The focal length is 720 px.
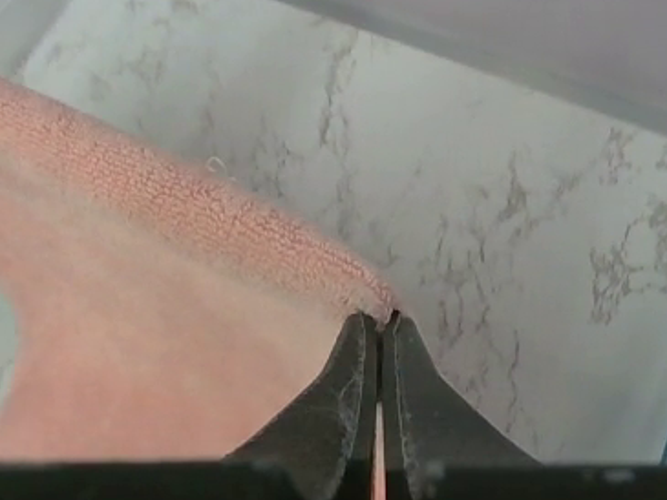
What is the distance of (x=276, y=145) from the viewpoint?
0.531m

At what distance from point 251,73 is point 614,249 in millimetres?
304

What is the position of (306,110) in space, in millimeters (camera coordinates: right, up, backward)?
(-20, 105, -536)

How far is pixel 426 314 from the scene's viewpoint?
0.455 m

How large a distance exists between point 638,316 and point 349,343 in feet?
1.132

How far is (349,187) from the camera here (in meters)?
0.503

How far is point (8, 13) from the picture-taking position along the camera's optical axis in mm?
656

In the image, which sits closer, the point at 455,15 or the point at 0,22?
the point at 455,15

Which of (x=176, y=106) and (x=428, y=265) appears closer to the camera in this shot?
(x=428, y=265)

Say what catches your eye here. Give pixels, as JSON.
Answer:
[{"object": "pink cloth", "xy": [141, 256]}]

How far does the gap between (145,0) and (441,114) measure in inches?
11.37

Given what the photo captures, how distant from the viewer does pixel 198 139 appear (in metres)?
0.552

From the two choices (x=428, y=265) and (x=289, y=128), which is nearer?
(x=428, y=265)

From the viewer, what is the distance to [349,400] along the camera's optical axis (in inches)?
3.92

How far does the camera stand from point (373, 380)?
0.361 ft

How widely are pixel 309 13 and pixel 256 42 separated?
0.158 ft

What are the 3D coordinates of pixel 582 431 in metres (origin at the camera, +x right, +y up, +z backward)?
(0.144, -0.105, -0.404)

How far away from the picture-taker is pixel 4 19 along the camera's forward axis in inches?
25.76
